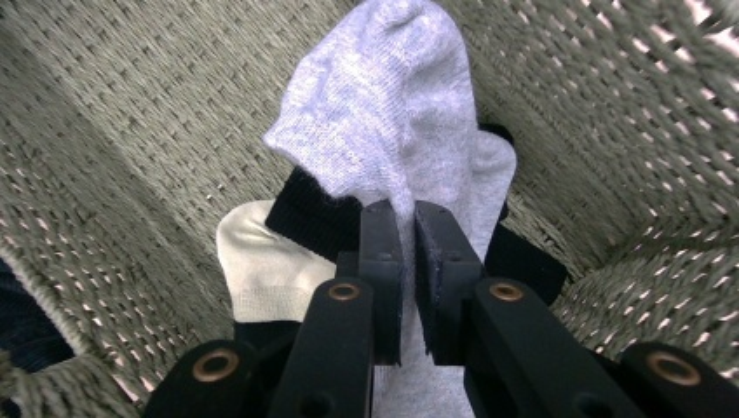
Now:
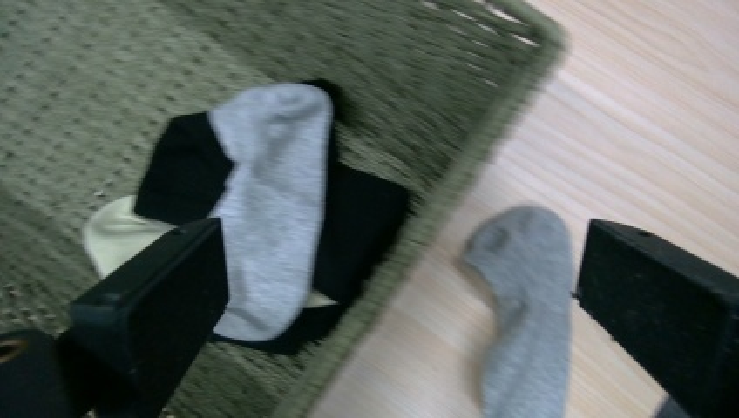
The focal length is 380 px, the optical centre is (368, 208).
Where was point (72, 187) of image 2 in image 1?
[192, 173]
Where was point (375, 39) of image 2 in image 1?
[591, 106]
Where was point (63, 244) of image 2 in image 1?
[174, 232]
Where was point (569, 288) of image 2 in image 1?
hidden
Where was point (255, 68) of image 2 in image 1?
hidden
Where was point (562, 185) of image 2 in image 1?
hidden
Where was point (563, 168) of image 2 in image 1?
hidden
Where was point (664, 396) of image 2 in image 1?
out of view
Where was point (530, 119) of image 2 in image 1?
hidden
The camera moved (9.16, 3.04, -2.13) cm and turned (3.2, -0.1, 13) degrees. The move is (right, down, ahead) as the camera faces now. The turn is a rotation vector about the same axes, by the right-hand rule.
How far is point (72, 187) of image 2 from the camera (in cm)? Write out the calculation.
Match in image 1: (192, 173)
Lens distortion: small
Corrected for the turn = (192, 173) rotated by (-3.2, 0.1, -13) degrees = (192, 234)
Shift in x = 192 - 72 = 120 px
Pixels from centre = 192 - 368 = -176 px
Depth = (focal length · move right - pixels from centre · move ahead) / shift = (380 · 9.16 - (-176) · (-2.13)) / 120 = (3480.8 - 374.88) / 120 = 3105.92 / 120 = 25.9 cm
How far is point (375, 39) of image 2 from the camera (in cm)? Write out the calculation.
Match in image 1: (591, 106)
Lens distortion: small
Corrected for the turn = (591, 106) rotated by (-3.2, 0.1, -13) degrees = (562, 82)
Shift in x = 562 - 375 = 187 px
Pixels from centre = 562 - 368 = 194 px
Depth = (focal length · move right - pixels from centre · move ahead) / shift = (380 · 9.16 - 194 · (-2.13)) / 187 = (3480.8 - (-413.22)) / 187 = 3894.02 / 187 = 20.8 cm
